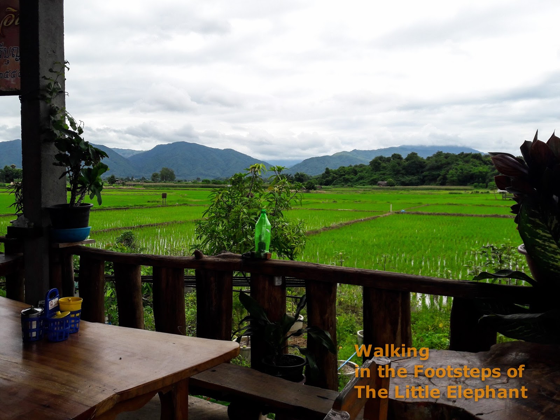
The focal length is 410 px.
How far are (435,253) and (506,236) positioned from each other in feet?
7.77

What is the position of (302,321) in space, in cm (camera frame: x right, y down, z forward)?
(22, 107, 398)

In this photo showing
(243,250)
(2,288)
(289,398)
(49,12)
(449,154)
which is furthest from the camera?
(449,154)

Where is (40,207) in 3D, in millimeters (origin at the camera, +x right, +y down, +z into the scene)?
(-1735, -19, 2982)

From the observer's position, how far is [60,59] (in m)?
3.08

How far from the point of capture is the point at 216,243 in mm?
3877

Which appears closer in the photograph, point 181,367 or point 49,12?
point 181,367

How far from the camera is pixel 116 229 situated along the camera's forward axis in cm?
930

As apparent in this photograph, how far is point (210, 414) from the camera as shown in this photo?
2.63 metres

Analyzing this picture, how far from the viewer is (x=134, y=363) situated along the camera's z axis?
4.68 ft

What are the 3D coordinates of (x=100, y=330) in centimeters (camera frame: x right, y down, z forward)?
(-77, 52, 176)

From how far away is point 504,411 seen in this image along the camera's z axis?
145 cm

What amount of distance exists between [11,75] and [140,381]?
10.0 feet

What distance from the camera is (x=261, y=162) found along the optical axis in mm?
3600

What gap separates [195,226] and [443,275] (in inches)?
254

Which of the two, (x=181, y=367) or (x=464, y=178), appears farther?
(x=464, y=178)

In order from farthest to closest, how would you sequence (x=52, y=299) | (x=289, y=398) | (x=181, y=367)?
1. (x=289, y=398)
2. (x=52, y=299)
3. (x=181, y=367)

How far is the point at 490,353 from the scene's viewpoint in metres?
1.88

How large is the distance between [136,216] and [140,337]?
11.3 meters

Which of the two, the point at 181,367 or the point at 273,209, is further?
the point at 273,209

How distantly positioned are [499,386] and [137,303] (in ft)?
7.65

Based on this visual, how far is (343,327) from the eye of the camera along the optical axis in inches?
171

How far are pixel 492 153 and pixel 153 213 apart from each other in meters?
12.9
